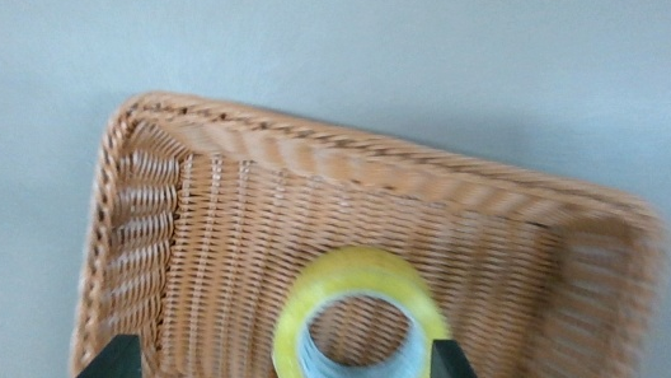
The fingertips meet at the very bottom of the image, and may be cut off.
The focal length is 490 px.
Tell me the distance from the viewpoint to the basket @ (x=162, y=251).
360 mm

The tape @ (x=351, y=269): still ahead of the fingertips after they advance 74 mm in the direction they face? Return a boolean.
true

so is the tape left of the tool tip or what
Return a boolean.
false

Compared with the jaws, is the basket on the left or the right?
left

